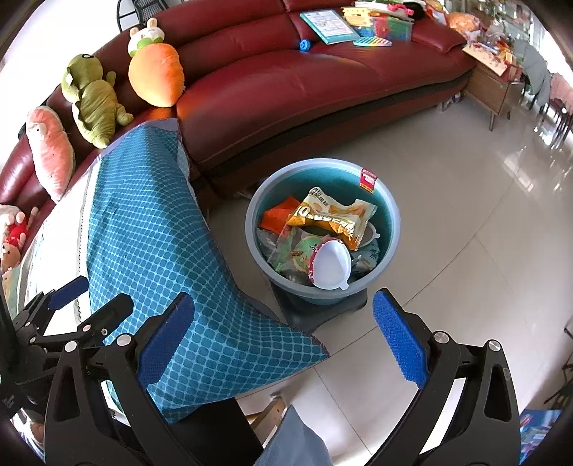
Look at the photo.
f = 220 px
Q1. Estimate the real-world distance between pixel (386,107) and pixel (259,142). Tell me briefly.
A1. A straight line from pixel (386,107) to pixel (259,142) would be 57.7 cm long.

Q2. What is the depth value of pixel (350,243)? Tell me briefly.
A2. The depth of pixel (350,243) is 29.0 cm.

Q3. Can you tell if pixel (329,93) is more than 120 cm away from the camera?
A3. nope

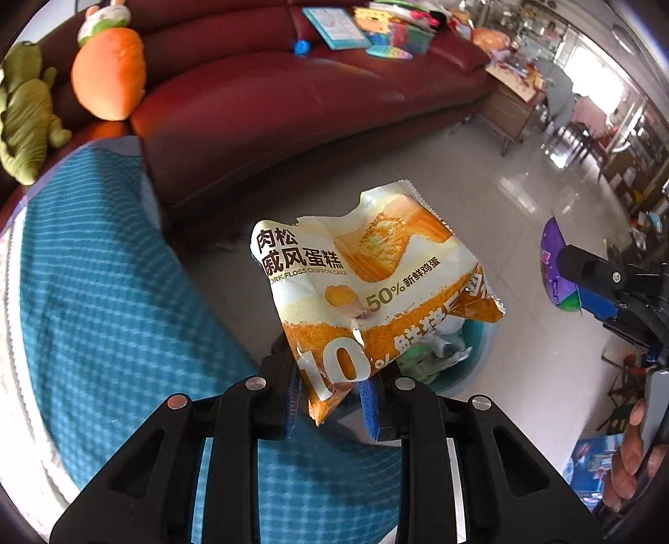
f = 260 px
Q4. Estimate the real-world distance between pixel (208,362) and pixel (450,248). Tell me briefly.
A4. A straight line from pixel (208,362) to pixel (450,248) would be 16.9 cm long.

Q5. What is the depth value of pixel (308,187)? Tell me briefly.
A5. The depth of pixel (308,187) is 73.6 cm.

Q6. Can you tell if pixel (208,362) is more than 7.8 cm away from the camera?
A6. yep

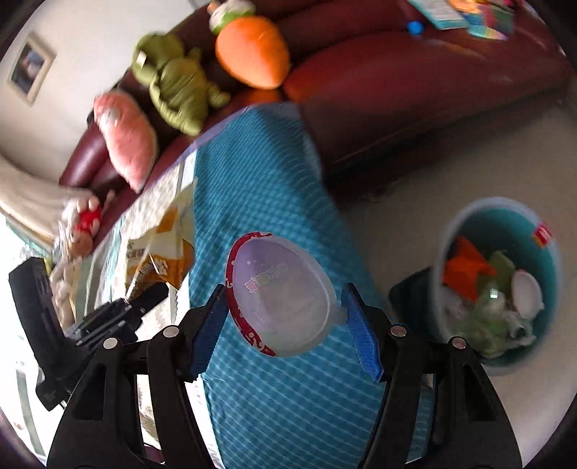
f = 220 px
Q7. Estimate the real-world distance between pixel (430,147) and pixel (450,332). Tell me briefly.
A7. A straight line from pixel (430,147) to pixel (450,332) would be 54.9 cm long.

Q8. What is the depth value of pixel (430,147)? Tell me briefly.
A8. The depth of pixel (430,147) is 51.8 cm.

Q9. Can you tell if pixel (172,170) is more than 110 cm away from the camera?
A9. nope

